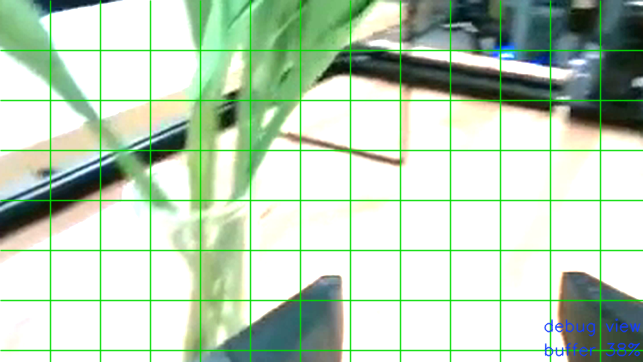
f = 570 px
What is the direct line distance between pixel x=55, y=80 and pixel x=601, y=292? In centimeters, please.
16.8 centimeters
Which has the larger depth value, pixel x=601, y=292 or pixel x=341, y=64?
Pixel x=341, y=64
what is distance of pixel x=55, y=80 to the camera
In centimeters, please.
18.8 centimeters
